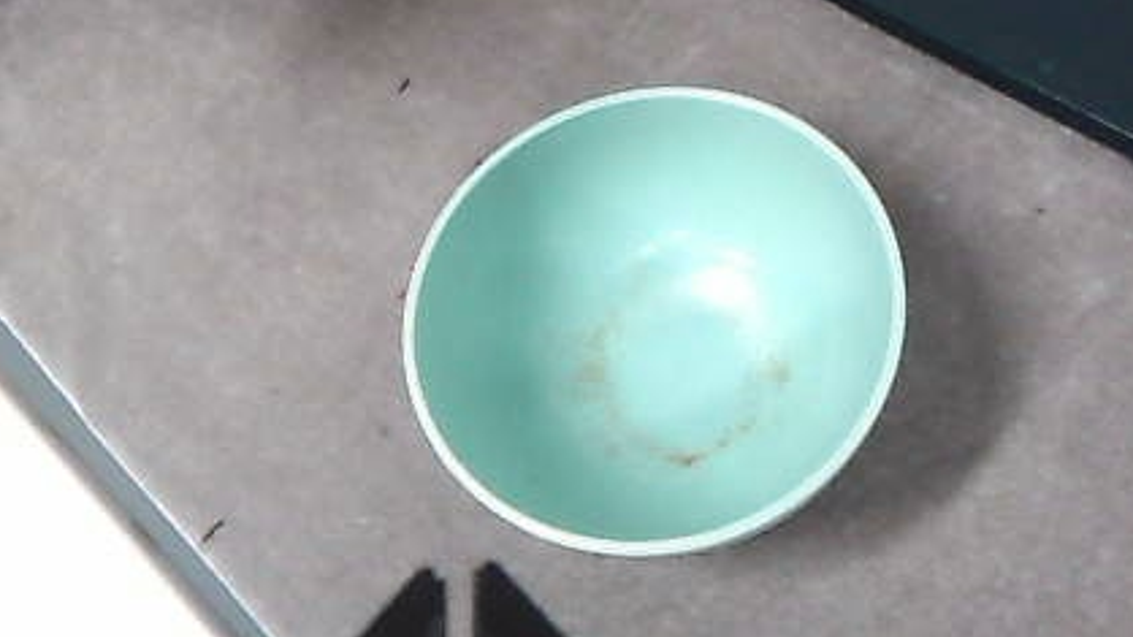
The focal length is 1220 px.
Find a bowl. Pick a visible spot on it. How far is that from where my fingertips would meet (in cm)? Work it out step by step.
Where the fingertips would meet: at (462, 606), depth: about 12.3 cm
Bowl: at (654, 321), depth: about 34.5 cm
Forward = object depth - fingertip depth = 34.5 - 12.3 = 22.2 cm
Right of the fingertips: about 5.6 cm
Down from the fingertips: about -2.7 cm
Distance = sqrt(forward^2 + right^2 + down^2) = sqrt(22.2^2 + 5.6^2 + (-2.7)^2) = 23.1 cm
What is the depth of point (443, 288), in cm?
32.2
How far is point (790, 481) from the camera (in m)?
0.274
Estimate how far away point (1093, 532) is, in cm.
29.1
